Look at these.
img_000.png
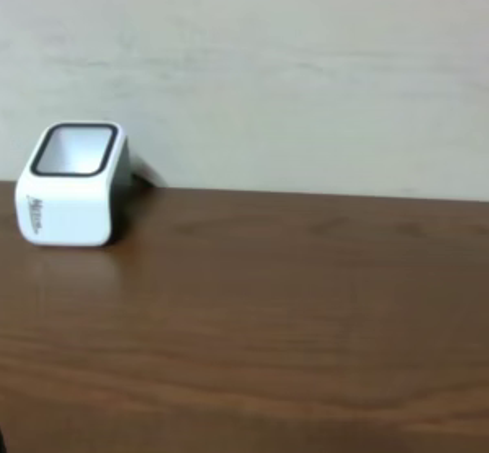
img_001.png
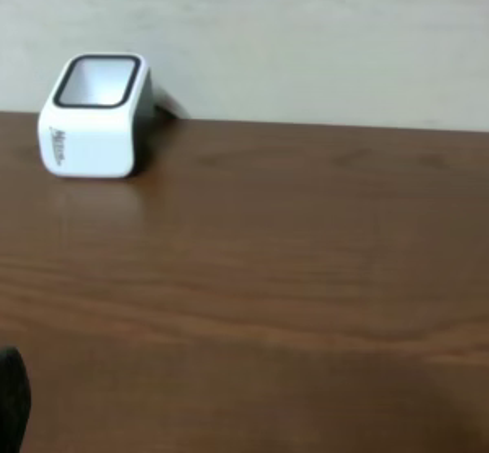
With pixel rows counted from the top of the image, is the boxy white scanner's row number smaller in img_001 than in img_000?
yes
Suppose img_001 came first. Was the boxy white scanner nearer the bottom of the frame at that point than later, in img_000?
no
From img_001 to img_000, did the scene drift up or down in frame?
down
